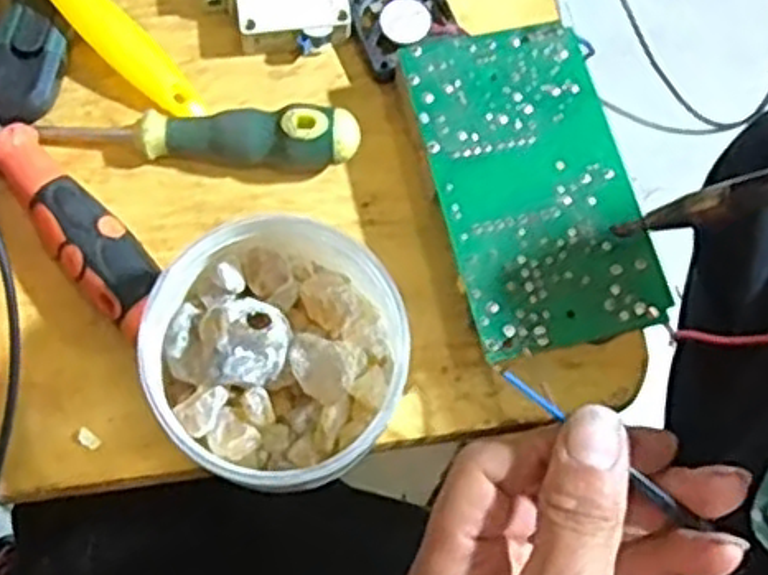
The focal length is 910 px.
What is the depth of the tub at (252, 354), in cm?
30.4
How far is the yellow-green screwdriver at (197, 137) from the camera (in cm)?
35.5
